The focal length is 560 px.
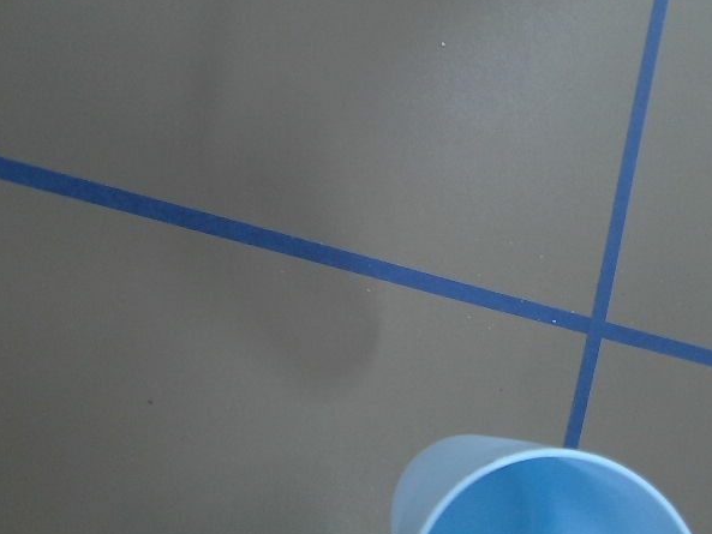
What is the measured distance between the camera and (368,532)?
0.973ft

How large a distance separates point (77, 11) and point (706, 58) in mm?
361

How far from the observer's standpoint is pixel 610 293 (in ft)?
1.08

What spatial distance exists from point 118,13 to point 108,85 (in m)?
0.04

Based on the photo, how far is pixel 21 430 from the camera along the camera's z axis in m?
0.26

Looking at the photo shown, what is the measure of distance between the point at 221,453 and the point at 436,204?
17.2 cm

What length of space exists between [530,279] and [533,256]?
0.01 metres

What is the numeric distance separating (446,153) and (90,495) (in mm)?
250

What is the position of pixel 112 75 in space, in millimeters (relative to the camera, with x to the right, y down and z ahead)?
(-117, -92, 269)

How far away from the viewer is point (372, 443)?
29.7 cm

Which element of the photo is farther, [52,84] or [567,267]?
[567,267]

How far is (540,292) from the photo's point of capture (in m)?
0.32

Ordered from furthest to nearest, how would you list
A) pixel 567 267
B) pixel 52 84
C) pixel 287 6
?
pixel 567 267
pixel 287 6
pixel 52 84

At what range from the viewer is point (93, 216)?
0.876 feet

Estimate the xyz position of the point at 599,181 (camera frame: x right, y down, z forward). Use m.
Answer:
(0.144, -0.050, 0.329)

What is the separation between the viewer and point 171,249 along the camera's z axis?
0.902 feet

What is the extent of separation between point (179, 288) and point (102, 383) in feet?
0.19

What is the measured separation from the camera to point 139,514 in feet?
0.89

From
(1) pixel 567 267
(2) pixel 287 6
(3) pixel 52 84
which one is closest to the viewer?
(3) pixel 52 84

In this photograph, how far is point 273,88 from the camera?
0.940 ft

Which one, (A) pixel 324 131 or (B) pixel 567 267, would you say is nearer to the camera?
(A) pixel 324 131

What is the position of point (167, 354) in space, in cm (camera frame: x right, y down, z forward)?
(-9.3, 4.3, 27.4)

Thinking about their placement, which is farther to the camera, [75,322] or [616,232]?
[616,232]
